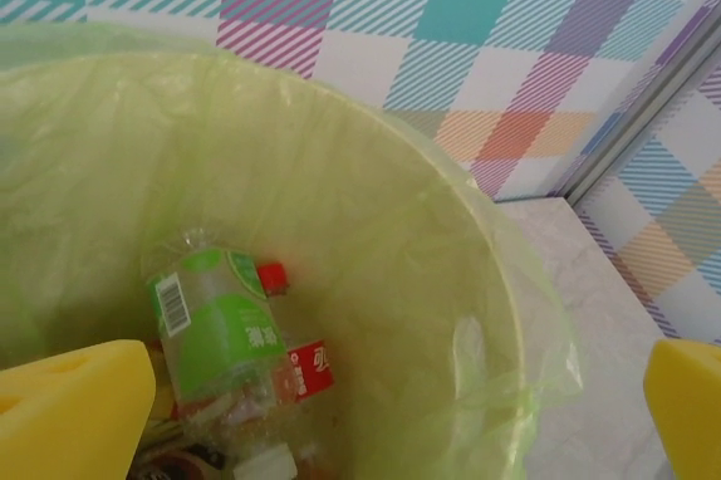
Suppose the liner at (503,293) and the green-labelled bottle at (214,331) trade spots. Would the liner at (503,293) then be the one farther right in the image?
no

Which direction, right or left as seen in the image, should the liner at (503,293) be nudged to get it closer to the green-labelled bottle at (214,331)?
left

